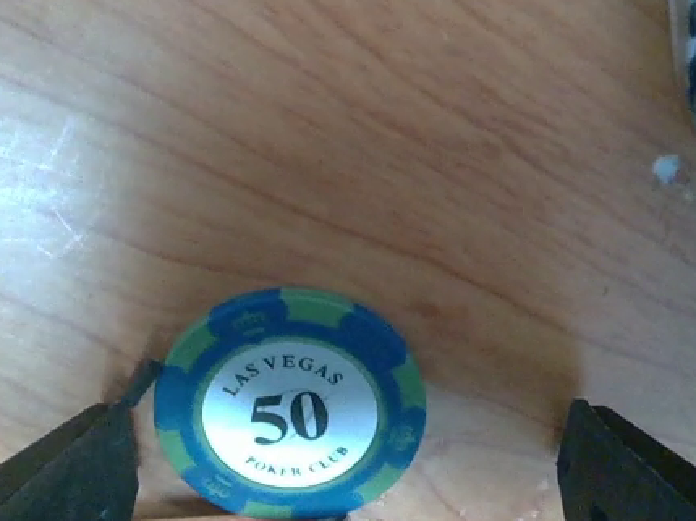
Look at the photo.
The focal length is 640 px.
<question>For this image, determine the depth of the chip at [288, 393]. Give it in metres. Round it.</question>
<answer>0.09</answer>
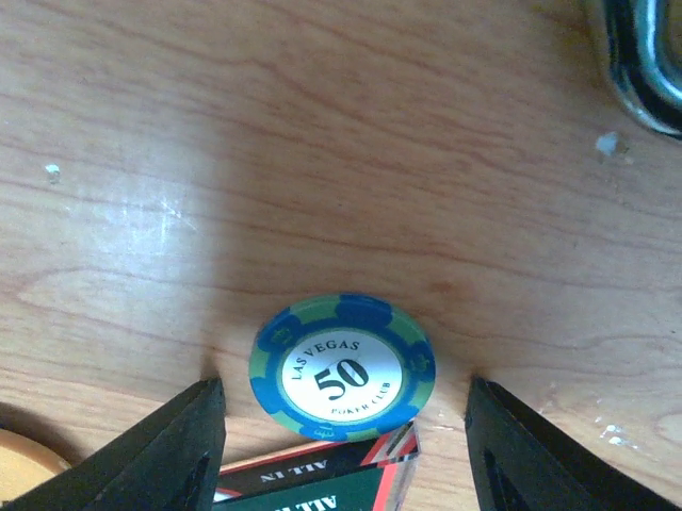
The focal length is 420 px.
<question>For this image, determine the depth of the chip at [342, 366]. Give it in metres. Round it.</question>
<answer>0.09</answer>
